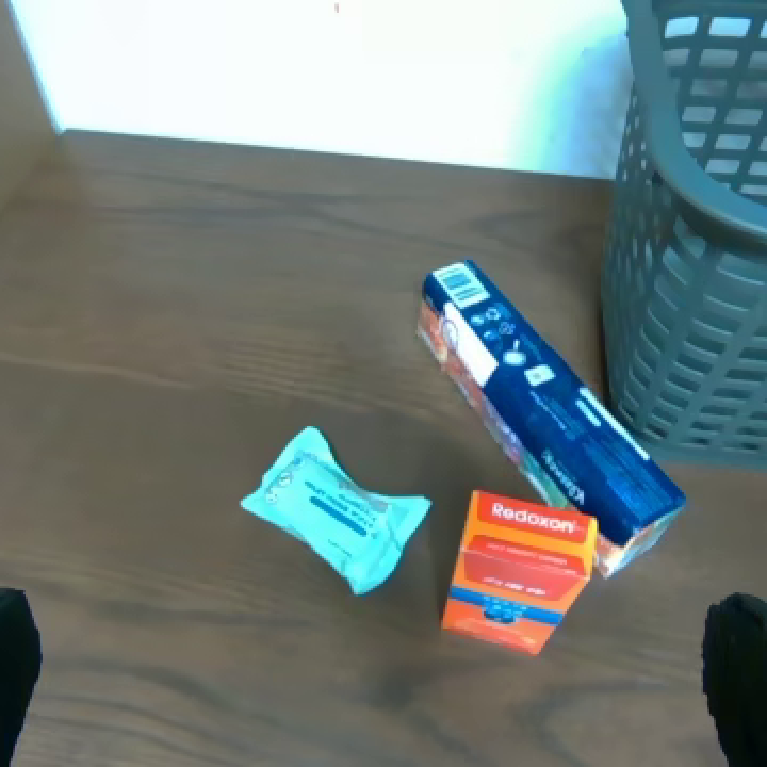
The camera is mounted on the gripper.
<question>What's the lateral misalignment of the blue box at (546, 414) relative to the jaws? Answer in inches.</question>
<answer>About 5.1 in to the right.</answer>
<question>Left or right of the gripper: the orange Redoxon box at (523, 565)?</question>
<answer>That's right.</answer>
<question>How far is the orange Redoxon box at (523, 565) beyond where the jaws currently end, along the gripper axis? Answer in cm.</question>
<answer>Estimated 21.6 cm.</answer>
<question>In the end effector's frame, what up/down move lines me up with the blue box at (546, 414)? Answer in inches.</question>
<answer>For the arm to point straight at the blue box at (546, 414), its up/down shift in the gripper frame is 6.6 in down.</answer>
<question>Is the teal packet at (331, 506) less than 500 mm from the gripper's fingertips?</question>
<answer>Yes</answer>
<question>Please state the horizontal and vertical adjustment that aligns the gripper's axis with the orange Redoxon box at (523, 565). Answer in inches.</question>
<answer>It's 3.3 in to the right and 6.9 in down in the gripper's frame.</answer>
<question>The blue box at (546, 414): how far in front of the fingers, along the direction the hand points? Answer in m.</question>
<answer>0.367 m ahead.</answer>
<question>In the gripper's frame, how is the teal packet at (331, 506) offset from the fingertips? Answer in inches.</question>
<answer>In gripper coordinates, the offset from the fingertips to the teal packet at (331, 506) is 1.0 in to the left, 8.8 in down and 13.2 in forward.</answer>
